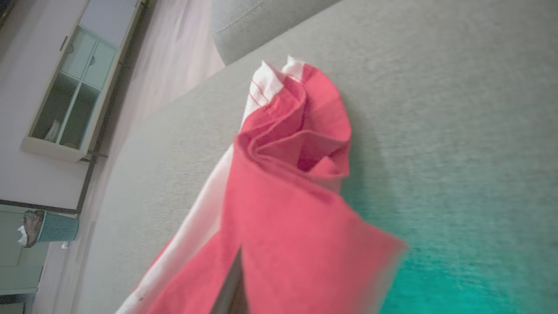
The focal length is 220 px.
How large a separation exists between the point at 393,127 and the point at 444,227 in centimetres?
4.7

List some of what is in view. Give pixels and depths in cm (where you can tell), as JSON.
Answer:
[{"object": "teal bin", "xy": [54, 227], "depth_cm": 166.9}, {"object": "garment", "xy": [288, 196]}]

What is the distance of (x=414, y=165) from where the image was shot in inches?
3.47

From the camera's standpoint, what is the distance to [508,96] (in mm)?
75

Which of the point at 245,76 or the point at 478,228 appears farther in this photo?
the point at 245,76

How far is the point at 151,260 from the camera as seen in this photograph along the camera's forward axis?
0.198 m

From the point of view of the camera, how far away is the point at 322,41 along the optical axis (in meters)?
0.148

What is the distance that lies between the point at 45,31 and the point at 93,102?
75.6cm

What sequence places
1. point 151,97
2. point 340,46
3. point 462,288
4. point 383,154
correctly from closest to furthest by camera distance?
point 462,288, point 383,154, point 340,46, point 151,97

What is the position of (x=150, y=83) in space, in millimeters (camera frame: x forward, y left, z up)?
(1560, 947, 670)

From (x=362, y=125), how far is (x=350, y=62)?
0.149 feet

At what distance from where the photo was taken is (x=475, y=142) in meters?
0.078

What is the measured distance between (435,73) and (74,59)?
2.372 meters

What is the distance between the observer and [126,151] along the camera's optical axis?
14.45 inches

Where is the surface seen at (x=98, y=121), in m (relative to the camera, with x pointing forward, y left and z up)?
(1.678, 1.449, 0.422)

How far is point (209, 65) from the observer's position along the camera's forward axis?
1.065 m

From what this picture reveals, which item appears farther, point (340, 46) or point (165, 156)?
point (165, 156)

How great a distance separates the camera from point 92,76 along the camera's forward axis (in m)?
1.667
